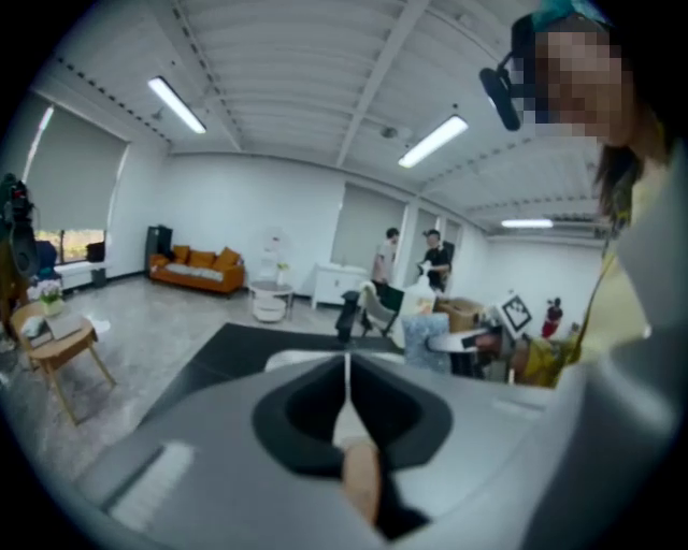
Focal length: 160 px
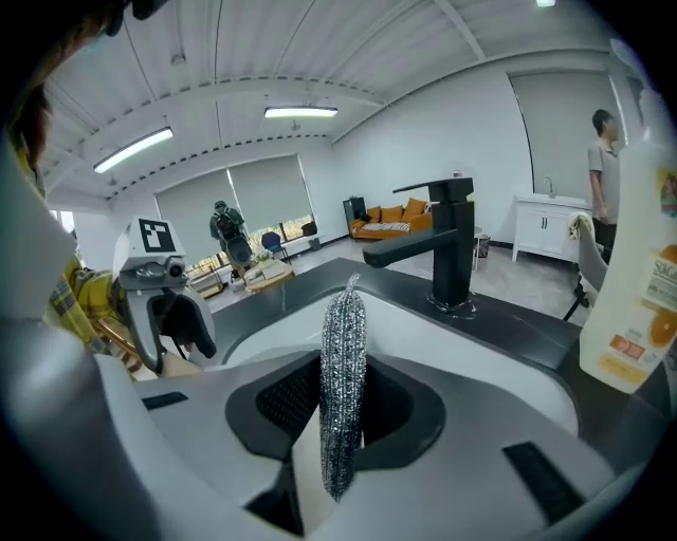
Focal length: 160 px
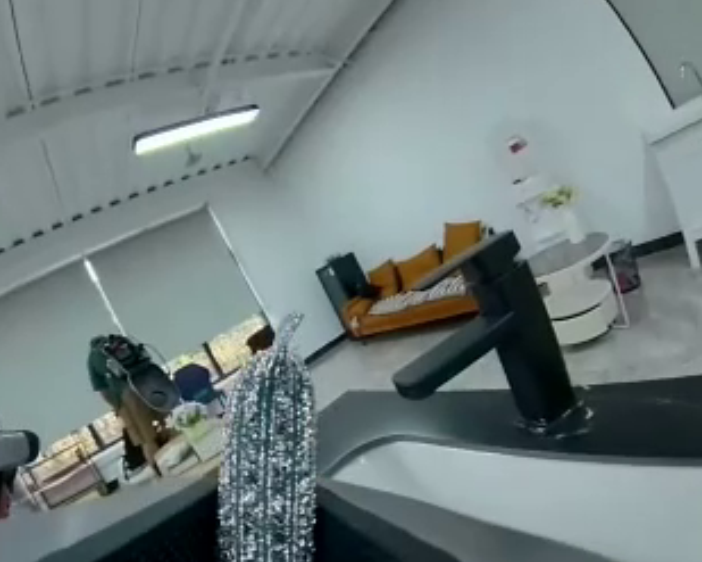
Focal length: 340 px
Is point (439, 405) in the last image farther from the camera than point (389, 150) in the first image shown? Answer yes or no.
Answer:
No.
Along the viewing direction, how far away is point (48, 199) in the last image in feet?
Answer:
About 7.8 feet.
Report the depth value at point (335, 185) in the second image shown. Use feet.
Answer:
About 12.9 feet.
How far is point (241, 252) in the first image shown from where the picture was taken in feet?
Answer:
About 8.8 feet.
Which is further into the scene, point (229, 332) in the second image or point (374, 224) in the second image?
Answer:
Point (374, 224) in the second image.
